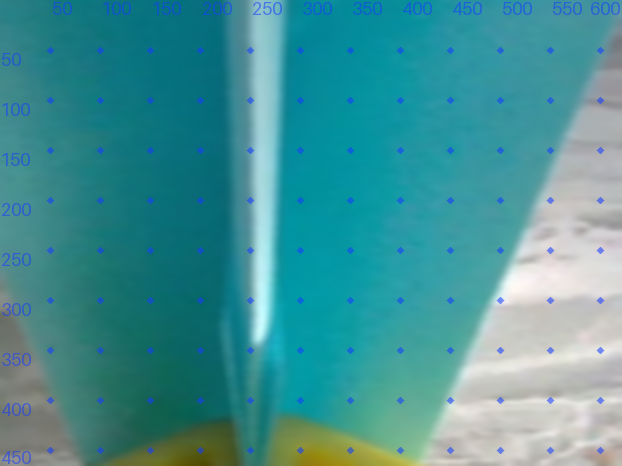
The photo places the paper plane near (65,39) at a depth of 3.2 in.
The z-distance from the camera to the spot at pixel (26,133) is 3.4 in.
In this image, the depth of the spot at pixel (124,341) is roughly 3.7 in.
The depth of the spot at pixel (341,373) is 3.9 in.
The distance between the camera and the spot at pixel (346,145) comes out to 3.6 in.
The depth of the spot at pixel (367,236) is 3.7 in.
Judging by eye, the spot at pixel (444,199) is 3.8 in from the camera.
